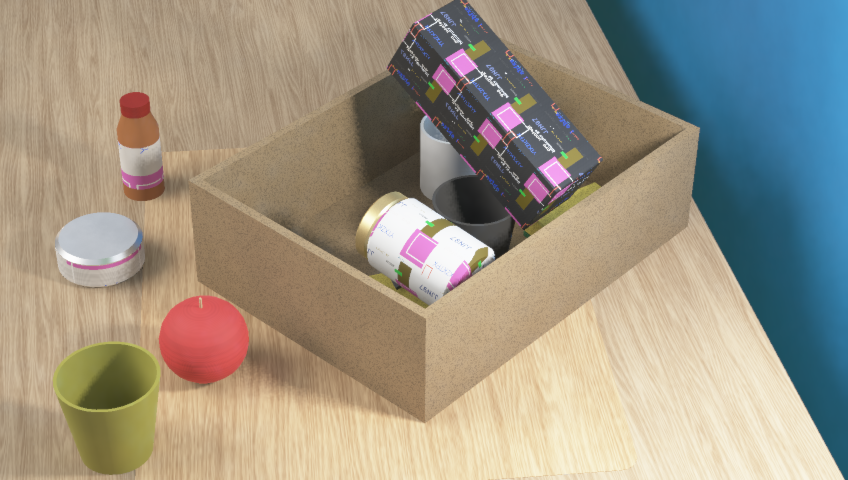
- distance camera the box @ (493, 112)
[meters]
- 1.58 m.
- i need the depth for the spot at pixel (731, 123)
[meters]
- 1.91 m.
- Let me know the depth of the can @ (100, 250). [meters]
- 1.66 m.
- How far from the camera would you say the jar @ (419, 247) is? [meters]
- 1.54 m.
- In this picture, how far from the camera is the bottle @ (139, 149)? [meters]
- 1.75 m.
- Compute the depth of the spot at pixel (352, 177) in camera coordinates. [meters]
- 1.79 m.
